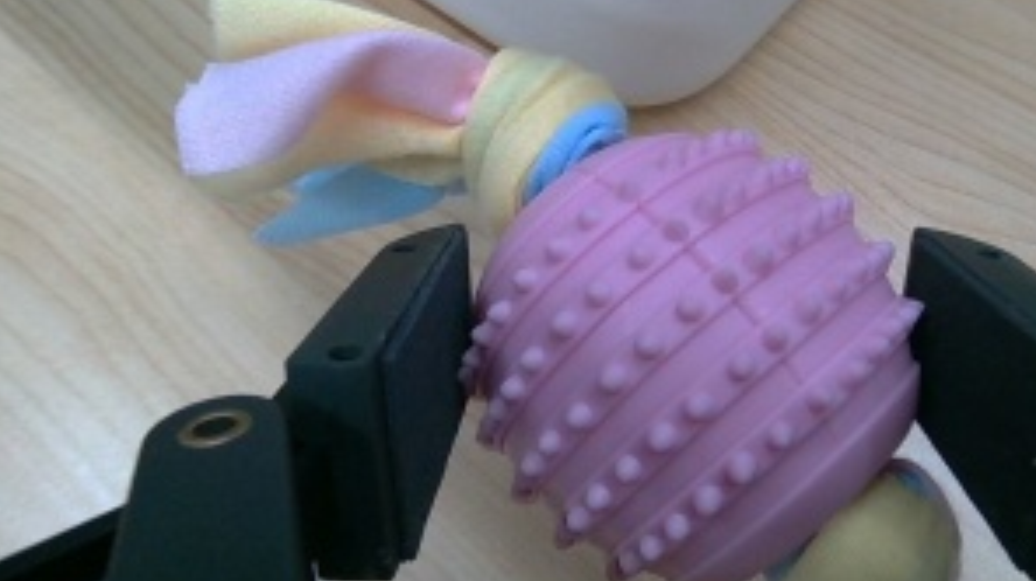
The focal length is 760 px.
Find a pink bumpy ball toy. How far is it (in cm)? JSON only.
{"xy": [691, 369], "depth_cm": 7.9}
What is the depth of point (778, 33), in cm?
21.4
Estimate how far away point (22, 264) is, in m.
0.18
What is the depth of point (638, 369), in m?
0.08
